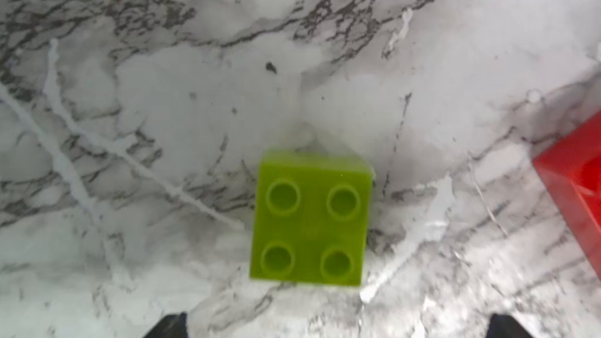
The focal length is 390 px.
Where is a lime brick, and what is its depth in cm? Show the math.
Location: (313, 191)
Opposite edges: (255, 213), (367, 224)
Size in pixels = sqrt((367 - 255)**2 + (224 - 213)**2) = 113 px
Real size ~ 3.0 cm
Depth = focal length * real size / size in pixels = 390 * 3.0 / 113 = 10.4 cm
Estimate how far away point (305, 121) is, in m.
0.117
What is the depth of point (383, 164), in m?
0.120
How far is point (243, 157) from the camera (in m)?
0.116
